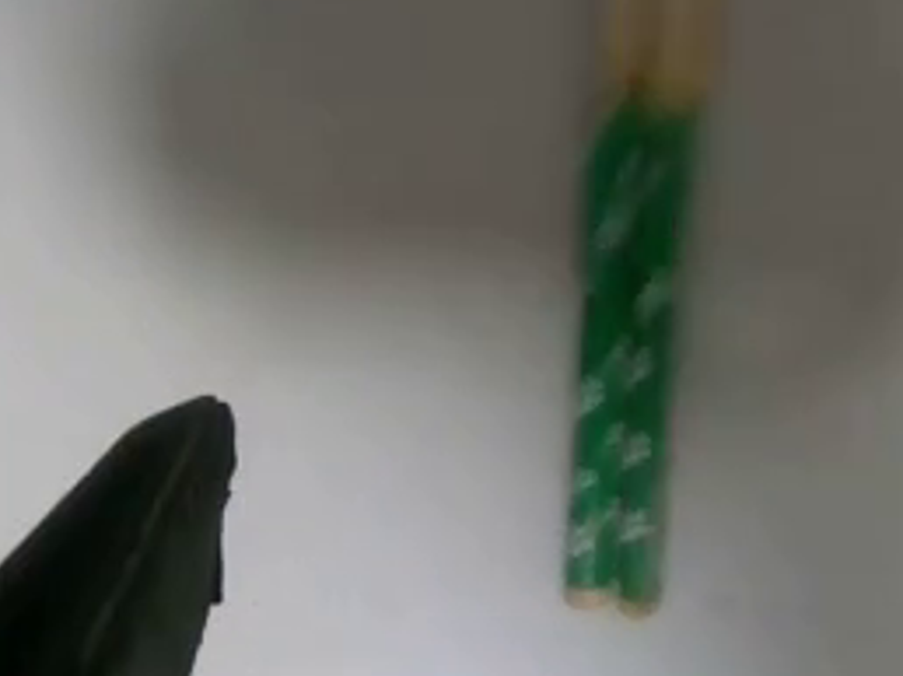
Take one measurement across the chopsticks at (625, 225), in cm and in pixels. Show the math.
Real size ≈ 1.5 cm
Edge pixels: (580, 221), (688, 232)
Size in the image = √((688 - 580)² + (232 - 221)²) = 109 px
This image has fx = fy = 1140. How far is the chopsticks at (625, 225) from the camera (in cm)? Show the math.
Distance from the camera = focal length × real size / size in the image = 1140 × 1.5 / 109 = 15.7 cm
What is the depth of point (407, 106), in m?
0.15
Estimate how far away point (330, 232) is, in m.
0.16
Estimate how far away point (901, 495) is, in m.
0.17
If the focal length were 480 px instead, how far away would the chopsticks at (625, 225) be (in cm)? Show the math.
Distance from the camera = focal length × real size / size in the image = 480 × 1.5 / 109 = 6.6 cm
